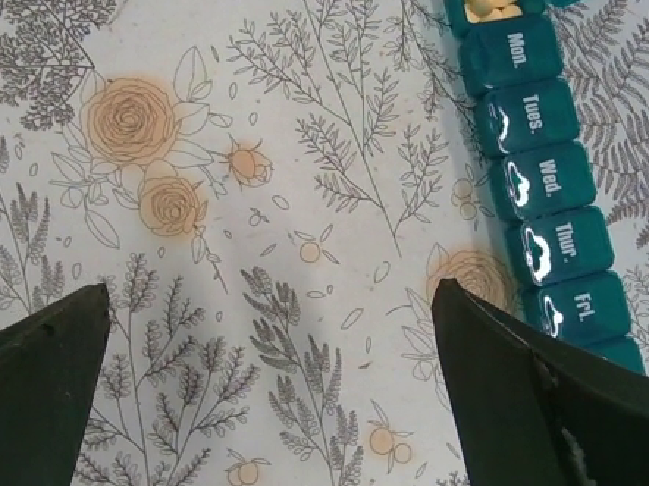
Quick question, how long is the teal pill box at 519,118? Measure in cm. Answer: 4.2 cm
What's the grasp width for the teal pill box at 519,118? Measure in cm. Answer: 2.8 cm
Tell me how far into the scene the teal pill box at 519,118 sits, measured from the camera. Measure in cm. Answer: 24.6 cm
